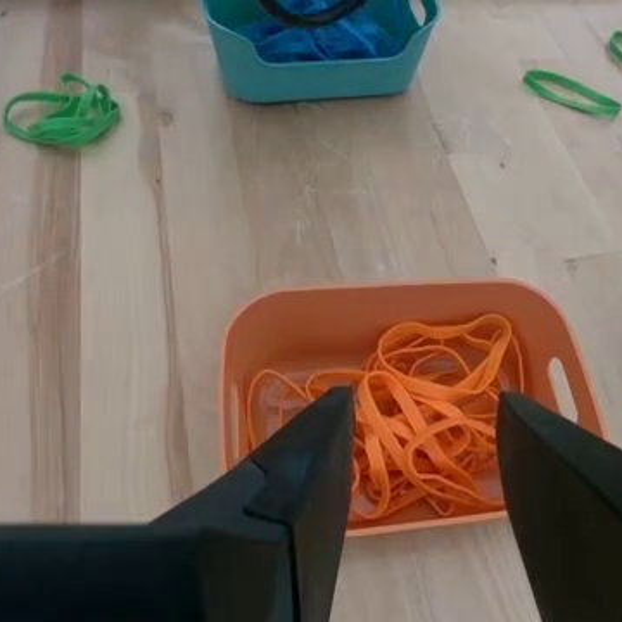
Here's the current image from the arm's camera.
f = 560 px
<question>How far forward until the jaws are level with the orange basket at (x=237, y=374), in metres?</question>
<answer>Approx. 0.120 m.</answer>
<question>How far do I need to slide sideways to line up with the orange basket at (x=237, y=374), in metres?</question>
<answer>Left 0.071 m.</answer>
